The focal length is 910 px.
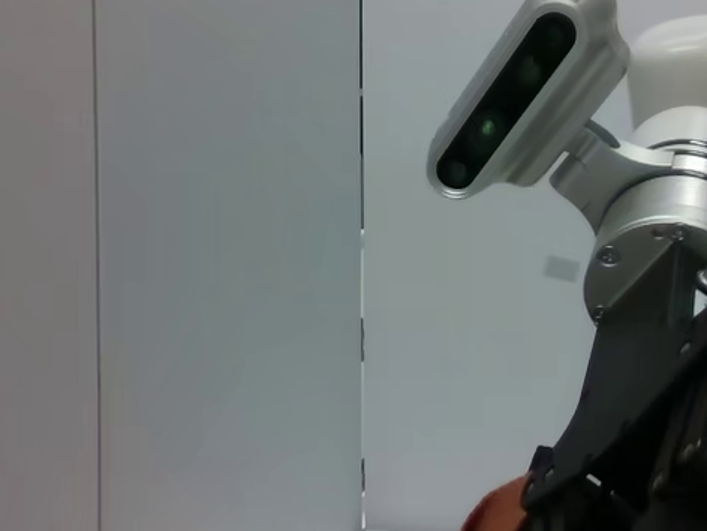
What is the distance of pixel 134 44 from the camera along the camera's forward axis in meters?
0.611

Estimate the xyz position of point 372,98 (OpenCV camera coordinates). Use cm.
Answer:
(1.9, -17.0, 92.7)

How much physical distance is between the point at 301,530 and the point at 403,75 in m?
0.448

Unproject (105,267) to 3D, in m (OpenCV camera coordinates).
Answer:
(-0.160, 0.001, 0.588)

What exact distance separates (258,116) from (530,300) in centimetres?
31.8

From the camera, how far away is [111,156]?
1.939ft

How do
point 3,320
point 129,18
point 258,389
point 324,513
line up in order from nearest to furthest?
point 3,320
point 129,18
point 258,389
point 324,513

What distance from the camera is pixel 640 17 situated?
0.830 meters

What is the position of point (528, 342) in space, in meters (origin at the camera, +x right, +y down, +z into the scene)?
(0.167, 0.074, 0.880)

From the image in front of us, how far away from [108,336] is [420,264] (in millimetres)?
398

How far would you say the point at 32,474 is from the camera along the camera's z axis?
0.533m

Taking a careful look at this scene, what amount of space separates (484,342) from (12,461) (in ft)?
1.628

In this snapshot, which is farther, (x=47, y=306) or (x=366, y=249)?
(x=366, y=249)

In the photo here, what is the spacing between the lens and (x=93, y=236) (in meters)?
0.577

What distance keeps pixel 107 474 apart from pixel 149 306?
0.377ft

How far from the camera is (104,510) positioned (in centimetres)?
59.1

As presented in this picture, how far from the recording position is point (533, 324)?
2.878 ft

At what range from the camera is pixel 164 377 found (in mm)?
645

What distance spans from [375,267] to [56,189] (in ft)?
1.438

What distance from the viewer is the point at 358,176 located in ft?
3.056

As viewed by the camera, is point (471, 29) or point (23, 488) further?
point (471, 29)

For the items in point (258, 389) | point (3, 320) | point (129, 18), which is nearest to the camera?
point (3, 320)

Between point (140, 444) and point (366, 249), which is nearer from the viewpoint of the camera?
point (140, 444)
